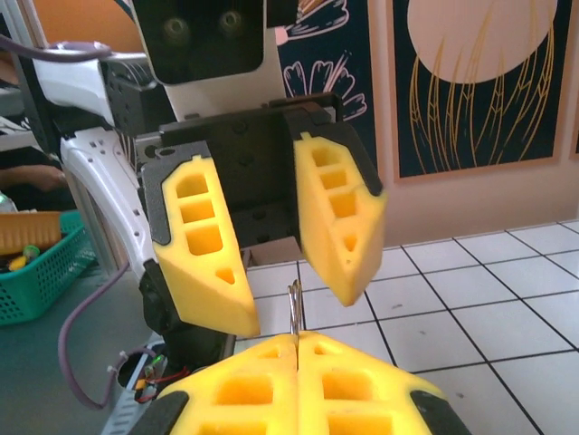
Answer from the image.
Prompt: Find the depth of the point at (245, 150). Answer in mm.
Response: 159

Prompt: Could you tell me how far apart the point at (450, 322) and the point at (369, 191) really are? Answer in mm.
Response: 412

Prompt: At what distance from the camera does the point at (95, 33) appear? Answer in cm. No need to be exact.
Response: 61

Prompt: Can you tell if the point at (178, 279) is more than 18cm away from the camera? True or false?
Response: false

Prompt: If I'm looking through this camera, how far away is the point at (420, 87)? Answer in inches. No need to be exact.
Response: 26

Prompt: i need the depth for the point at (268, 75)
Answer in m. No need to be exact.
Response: 0.15

